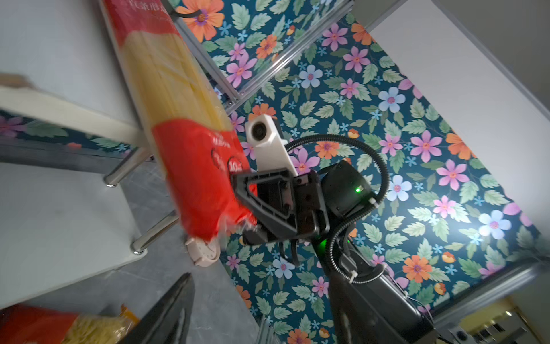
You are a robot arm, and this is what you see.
Q: From this vantage point, how far off is the spot at <257, 261>?
A. 223.1 centimeters
B. 375.6 centimeters
C. 132.5 centimeters
D. 78.7 centimeters
A: D
Q: Need depth of the spot at <333, 252> from the camera.
A. 15.5 centimeters
B. 27.4 centimeters
C. 85.5 centimeters
D. 48.4 centimeters
A: B
Q: Can you tell how far the spot at <114, 189> is from the camera?
A. 22.4 centimeters
B. 44.0 centimeters
A: B
Q: The spot at <290, 129>: how much farther than the spot at <374, 299>?
A. 44.2 centimeters
B. 91.3 centimeters
A: A
Q: Depth reading at the spot at <48, 236>?
A. 13.7 centimeters
B. 29.0 centimeters
A: B
Q: Checking: how far is the spot at <90, 275> from my camera right now?
A. 124.2 centimeters
B. 30.9 centimeters
C. 61.9 centimeters
A: B
